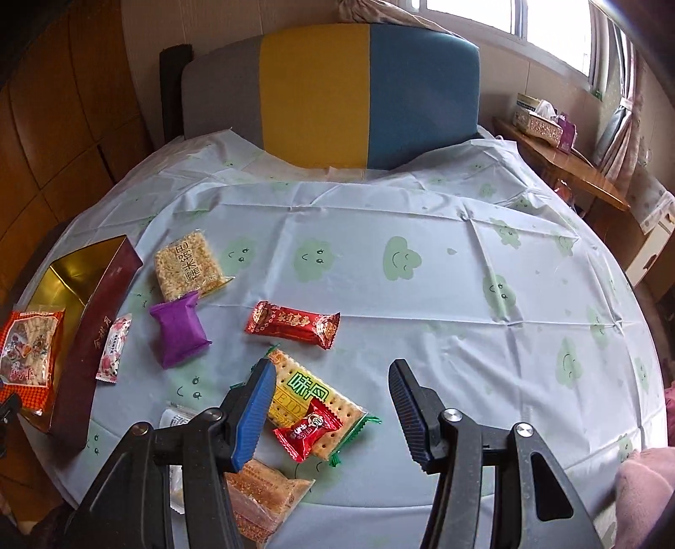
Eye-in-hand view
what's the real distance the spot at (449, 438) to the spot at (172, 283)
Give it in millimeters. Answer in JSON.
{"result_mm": 283}
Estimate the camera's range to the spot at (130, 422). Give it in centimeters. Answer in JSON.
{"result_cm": 16.9}
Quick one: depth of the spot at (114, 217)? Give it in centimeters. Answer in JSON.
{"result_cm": 40.9}
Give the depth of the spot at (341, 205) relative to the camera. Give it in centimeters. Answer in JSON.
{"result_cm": 34.6}
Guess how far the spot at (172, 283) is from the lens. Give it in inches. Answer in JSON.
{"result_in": 9.7}
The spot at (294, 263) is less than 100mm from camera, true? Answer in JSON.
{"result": false}
